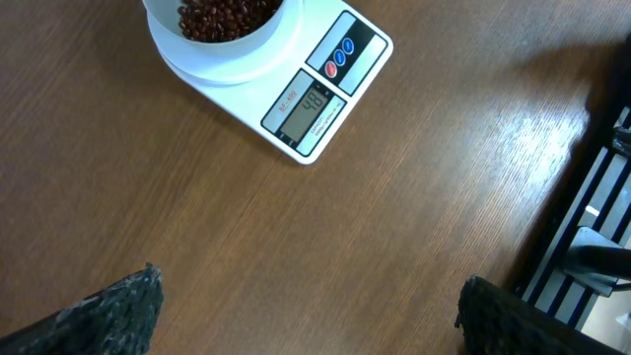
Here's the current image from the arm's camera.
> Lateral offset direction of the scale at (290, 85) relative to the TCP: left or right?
left
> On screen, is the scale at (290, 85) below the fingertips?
no
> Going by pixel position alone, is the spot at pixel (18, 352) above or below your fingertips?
below
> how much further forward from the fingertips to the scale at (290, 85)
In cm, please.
24.0
